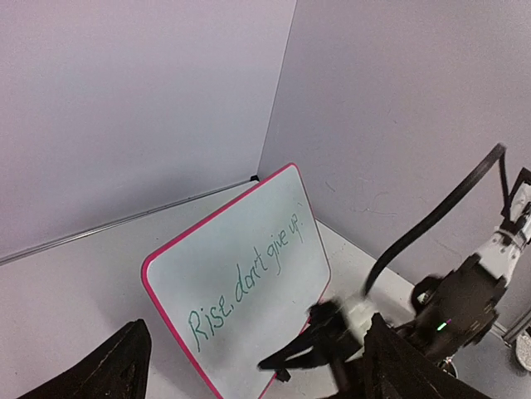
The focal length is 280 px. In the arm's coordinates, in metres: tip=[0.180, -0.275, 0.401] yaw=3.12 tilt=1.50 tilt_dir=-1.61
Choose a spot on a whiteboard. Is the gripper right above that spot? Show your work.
Whiteboard: at (250, 275)
Spot straight below the gripper: below the image
Gap right in the image ~ 0.036 m
Gap up in the image ~ 0.242 m
Image right, in the arm's axes = (cos(yaw), sin(yaw)) = (cos(3.12), sin(3.12)) = (-1.000, 0.022)
Image up, in the arm's axes = (-sin(yaw), cos(yaw)) = (-0.022, -1.000)
Move = gap right * image right + gap up * image up = 0.036 * (-1.000, 0.022) + 0.242 * (-0.022, -1.000) = (-0.041, -0.241) m
Goal = tip + move = (0.180, -0.275) + (-0.041, -0.241) = (0.139, -0.516) m
Distance to move = sqrt((-0.041)**2 + (-0.241)**2) = 0.244 m
Lined up (within 0.02 m)? 0.244 >= 0.02, so no
